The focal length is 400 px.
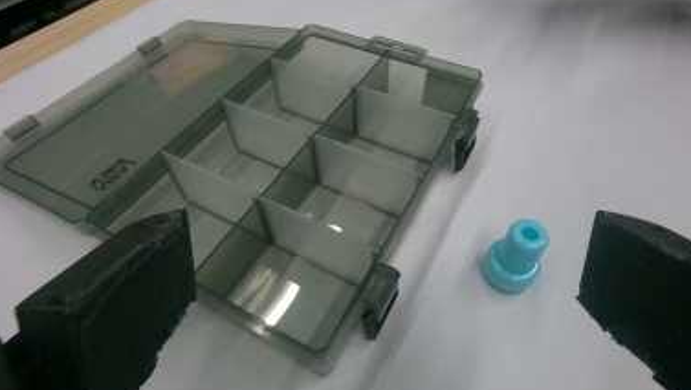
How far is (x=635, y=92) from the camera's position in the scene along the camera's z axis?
0.299m

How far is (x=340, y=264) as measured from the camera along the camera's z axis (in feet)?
0.644

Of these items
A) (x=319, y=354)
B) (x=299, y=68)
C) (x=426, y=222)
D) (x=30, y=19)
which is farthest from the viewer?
(x=30, y=19)

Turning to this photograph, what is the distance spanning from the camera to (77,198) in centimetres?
23.2

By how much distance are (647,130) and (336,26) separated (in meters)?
0.266

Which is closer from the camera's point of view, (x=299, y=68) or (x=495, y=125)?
(x=299, y=68)

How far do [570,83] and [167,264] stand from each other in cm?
32.9

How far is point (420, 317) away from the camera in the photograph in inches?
7.68

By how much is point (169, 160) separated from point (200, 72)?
140 mm

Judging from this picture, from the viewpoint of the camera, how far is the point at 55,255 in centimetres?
22.3

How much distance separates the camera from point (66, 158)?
0.868ft

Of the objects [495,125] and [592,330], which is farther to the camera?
[495,125]

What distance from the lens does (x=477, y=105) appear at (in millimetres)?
293

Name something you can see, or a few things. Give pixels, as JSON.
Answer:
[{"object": "box", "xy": [310, 209]}]

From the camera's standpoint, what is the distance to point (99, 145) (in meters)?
0.271

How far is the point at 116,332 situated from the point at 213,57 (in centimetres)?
31.4

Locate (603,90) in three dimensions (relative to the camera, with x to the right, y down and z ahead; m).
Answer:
(0.199, -0.080, 0.301)

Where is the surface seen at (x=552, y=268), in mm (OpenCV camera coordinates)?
(111, 39, 210)
